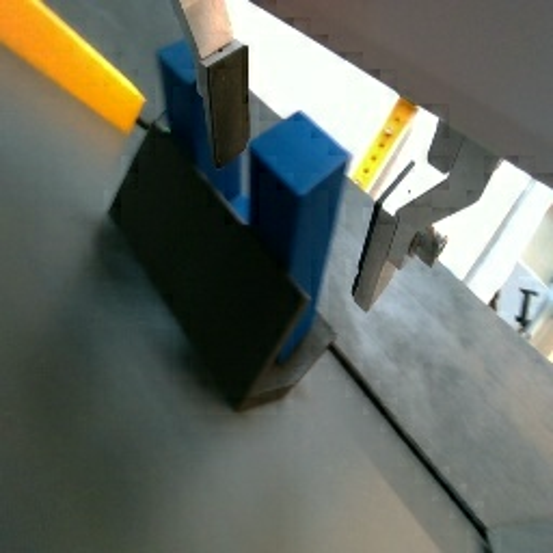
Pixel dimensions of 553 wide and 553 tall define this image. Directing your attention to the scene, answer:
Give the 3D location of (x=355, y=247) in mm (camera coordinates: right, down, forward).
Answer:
(111, -31, 441)

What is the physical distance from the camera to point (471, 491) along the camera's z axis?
12.08 inches

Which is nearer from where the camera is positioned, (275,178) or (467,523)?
(275,178)

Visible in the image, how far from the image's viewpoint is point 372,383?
0.35 m

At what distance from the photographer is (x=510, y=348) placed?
39.3 centimetres

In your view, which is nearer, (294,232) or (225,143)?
(294,232)

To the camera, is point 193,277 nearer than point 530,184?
Yes

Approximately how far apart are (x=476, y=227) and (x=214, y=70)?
0.48 m

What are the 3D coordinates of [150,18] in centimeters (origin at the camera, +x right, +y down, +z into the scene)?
(-18.1, -29.5, 50.5)

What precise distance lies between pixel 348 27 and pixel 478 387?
378 millimetres

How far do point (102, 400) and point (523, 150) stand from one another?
0.368 feet

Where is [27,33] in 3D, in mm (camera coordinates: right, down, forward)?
(-206, -156, 284)

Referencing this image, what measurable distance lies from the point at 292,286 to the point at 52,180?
133mm

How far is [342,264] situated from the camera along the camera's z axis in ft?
1.39

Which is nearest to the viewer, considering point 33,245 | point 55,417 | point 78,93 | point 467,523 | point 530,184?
point 55,417

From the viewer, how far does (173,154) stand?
17.7 centimetres

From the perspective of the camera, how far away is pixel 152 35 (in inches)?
20.03

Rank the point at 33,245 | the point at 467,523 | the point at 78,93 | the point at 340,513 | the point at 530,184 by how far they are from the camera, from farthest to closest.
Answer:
1. the point at 530,184
2. the point at 78,93
3. the point at 467,523
4. the point at 340,513
5. the point at 33,245

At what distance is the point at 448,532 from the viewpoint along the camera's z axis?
237mm

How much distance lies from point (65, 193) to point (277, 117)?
0.46 m

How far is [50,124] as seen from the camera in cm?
22.9

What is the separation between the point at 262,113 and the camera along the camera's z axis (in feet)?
1.90

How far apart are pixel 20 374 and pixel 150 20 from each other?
0.54 m
